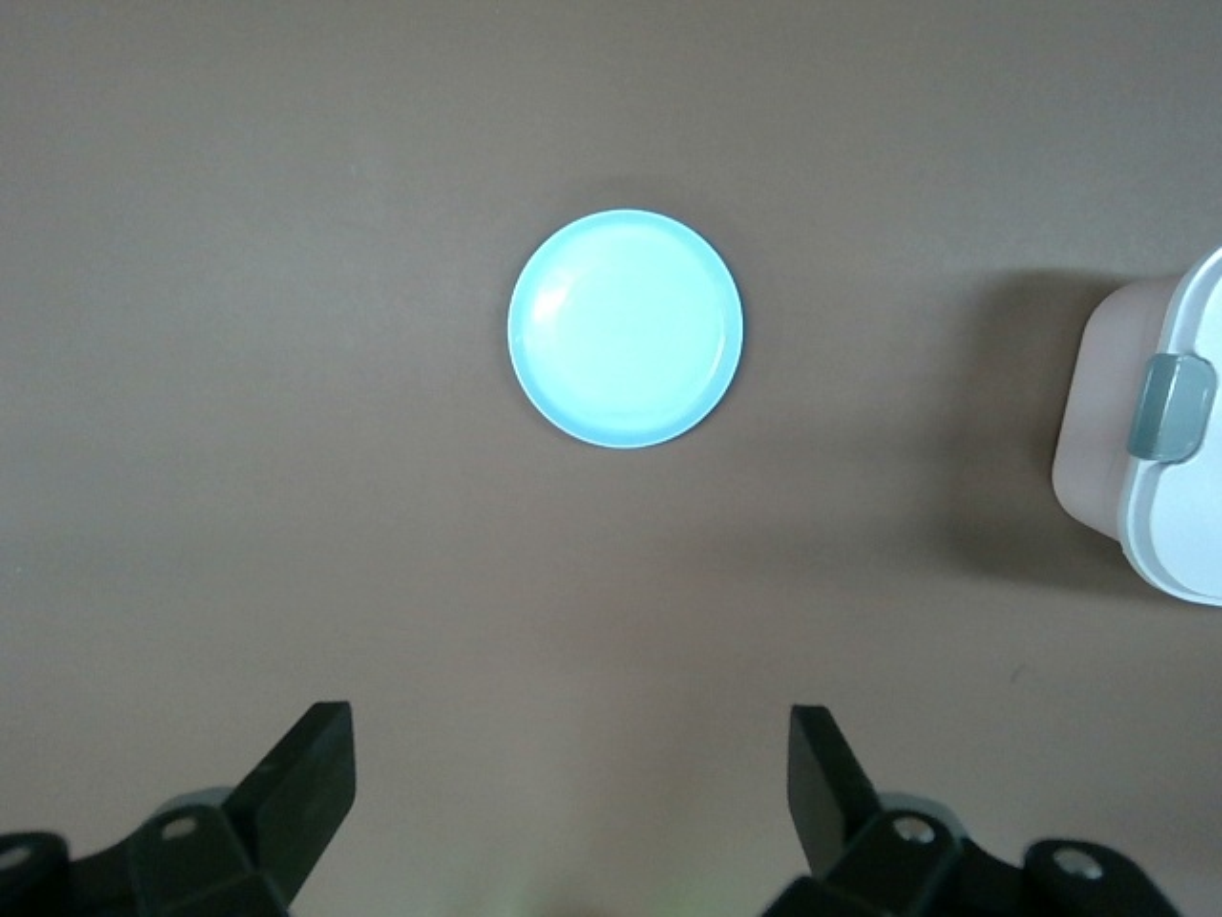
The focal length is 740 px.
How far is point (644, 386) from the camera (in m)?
0.603
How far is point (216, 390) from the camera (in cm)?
61.8
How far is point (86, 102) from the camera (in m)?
0.584
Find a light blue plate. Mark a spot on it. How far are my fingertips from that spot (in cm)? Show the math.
Where the fingertips would meet: at (570, 746), depth ≈ 16.4 cm
Light blue plate: at (625, 306), depth ≈ 59.2 cm
Forward = object depth - fingertip depth = 59.2 - 16.4 = 42.8 cm
Right of the fingertips ≈ 1.7 cm
Down from the fingertips ≈ -19.0 cm
Distance = sqrt(forward^2 + right^2 + down^2) = sqrt(42.8^2 + 1.7^2 + (-19.0)^2) = 46.9 cm
